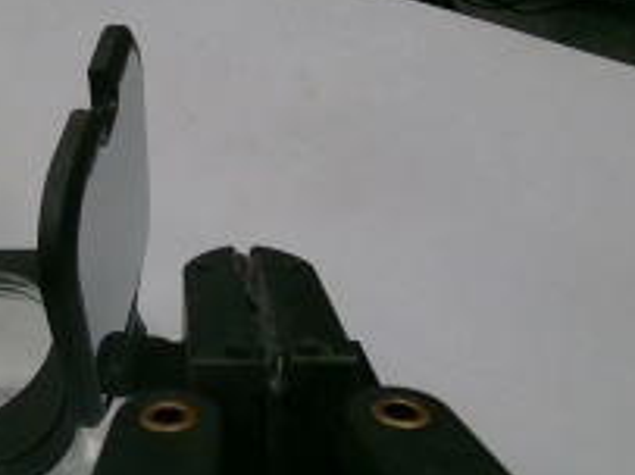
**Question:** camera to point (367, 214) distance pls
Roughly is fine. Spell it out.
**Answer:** Thirty-four centimetres.

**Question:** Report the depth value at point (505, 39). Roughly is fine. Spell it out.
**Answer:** Forty-five centimetres.

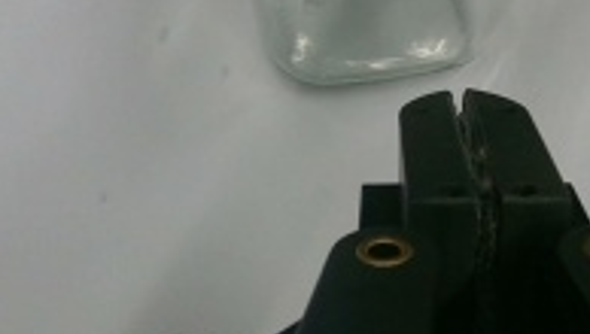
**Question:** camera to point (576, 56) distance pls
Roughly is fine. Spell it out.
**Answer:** Twenty-two centimetres.

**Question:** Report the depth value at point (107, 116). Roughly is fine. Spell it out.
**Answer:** Twenty centimetres.

